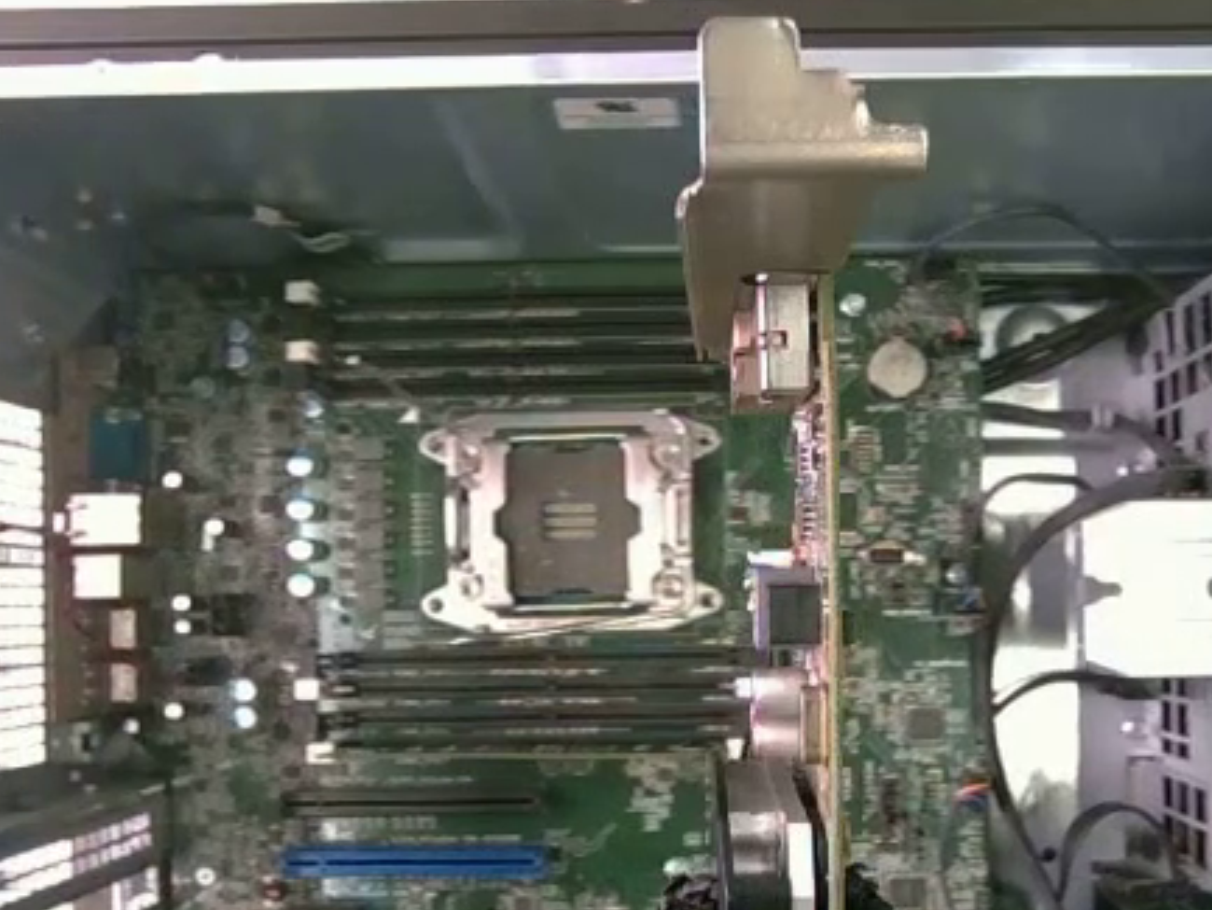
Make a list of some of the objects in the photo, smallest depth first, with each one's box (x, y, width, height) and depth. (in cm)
- blue PCIe slot: [283, 846, 263, 36]; 37.9 cm
- black cable: [1055, 801, 126, 101]; 38.1 cm
- silver CPU socket: [420, 412, 302, 224]; 38.1 cm
- black memory slot: [316, 641, 440, 37]; 38.1 cm
- black memory slot: [325, 669, 408, 34]; 38.1 cm
- black memory slot: [325, 720, 417, 36]; 38.2 cm
- black memory slot: [330, 277, 359, 48]; 38.2 cm
- black memory slot: [319, 361, 403, 42]; 38.3 cm
- black cable: [994, 666, 162, 51]; 38.8 cm
- black cable: [982, 294, 182, 98]; 39.4 cm
- black cable: [980, 400, 204, 65]; 39.8 cm

